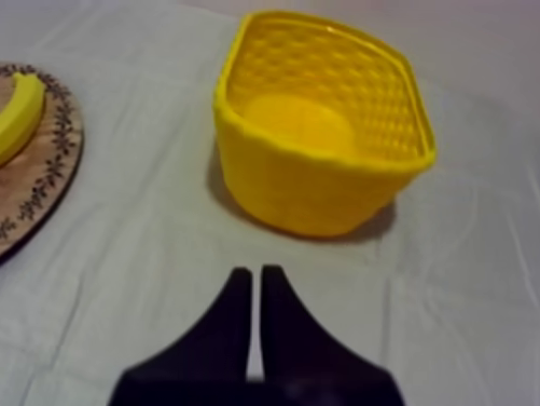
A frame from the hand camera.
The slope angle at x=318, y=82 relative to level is 80 degrees.
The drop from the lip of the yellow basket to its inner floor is 10.6 cm.
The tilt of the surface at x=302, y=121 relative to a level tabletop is 1 degree.
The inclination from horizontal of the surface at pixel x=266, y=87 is 69 degrees.
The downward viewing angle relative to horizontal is 50 degrees.
